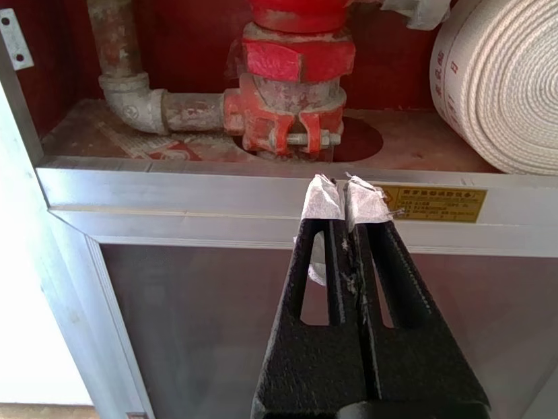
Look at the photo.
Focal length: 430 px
Operator: Does the gap between the lens and the spot at pixel 70,296 exceed 7 inches? Return a boolean.
Robot: true
Operator: Could you estimate how far the spot at pixel 454,180 is from the camera?
Robot: 13.3 inches
Operator: Say the depth of the spot at pixel 44,416.
Robot: 39.7 inches
Operator: Report the point-to-point distance between the spot at pixel 349,85 and the spot at pixel 51,242.
Robot: 12.7 inches
Operator: does the spot at pixel 18,170 sit further than 30 inches away from the lens
Return a boolean.
Robot: false
Operator: What's the camera's distance to the spot at pixel 349,85?
Robot: 17.9 inches
Operator: What distance separates the spot at pixel 68,380 from the camera?
Robot: 37.5 inches
